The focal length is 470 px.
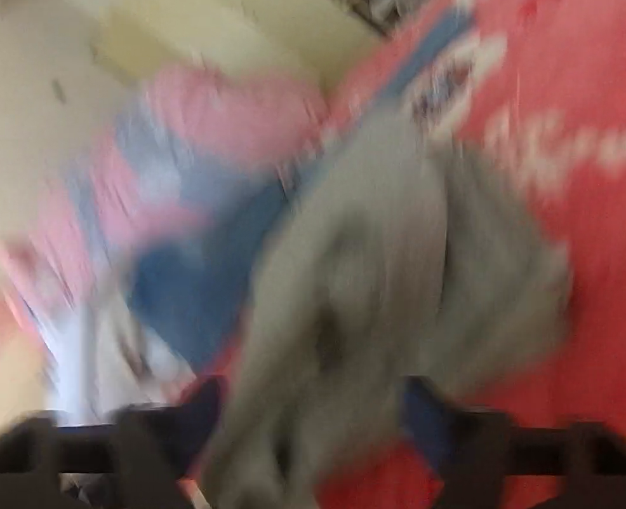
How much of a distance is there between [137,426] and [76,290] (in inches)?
45.08

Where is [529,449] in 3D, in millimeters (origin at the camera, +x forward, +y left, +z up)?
(77, -41, -36)

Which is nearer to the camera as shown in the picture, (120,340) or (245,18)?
(120,340)

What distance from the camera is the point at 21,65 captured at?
2.213 m

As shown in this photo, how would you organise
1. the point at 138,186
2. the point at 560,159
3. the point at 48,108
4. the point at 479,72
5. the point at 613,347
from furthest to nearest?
the point at 48,108
the point at 138,186
the point at 479,72
the point at 560,159
the point at 613,347

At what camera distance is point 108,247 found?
109.7 cm

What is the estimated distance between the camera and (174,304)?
0.636 metres

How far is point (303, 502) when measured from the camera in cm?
23.0

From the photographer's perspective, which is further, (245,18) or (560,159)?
(245,18)

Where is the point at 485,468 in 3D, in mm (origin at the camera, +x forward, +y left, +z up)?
(70, -29, -35)

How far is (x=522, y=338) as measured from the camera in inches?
7.08

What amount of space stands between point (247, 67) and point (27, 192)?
141.3cm

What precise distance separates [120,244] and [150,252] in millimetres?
504

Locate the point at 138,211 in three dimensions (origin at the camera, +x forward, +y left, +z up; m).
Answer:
(1.102, 0.424, 0.109)

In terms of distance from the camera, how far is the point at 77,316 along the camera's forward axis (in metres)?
0.748

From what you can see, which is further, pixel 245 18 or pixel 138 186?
pixel 245 18

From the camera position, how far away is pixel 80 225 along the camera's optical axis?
1115 millimetres

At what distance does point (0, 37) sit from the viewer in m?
2.221

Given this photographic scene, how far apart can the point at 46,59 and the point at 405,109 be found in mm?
2636

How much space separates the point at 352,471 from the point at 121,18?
297.2 cm

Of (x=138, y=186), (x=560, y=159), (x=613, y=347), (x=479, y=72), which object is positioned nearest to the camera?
(x=613, y=347)

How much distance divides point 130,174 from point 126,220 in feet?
0.380

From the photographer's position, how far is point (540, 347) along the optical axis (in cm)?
18.0
